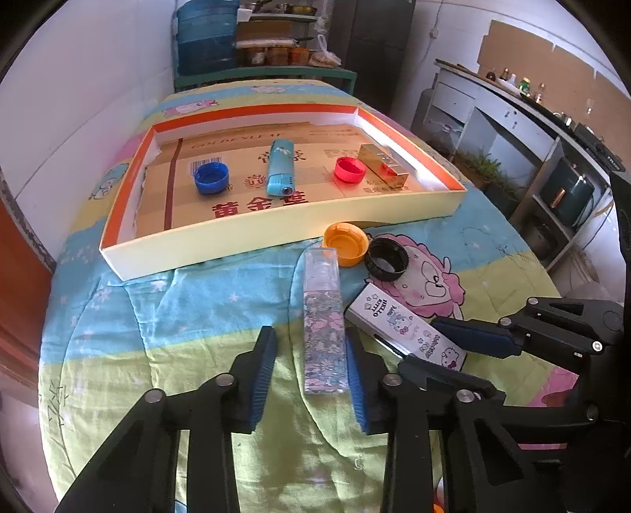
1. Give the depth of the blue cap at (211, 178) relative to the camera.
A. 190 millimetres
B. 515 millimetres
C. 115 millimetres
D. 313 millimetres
A
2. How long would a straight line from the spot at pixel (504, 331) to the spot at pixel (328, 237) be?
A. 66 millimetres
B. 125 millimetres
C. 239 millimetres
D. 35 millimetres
B
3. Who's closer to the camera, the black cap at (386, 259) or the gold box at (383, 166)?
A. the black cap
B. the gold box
A
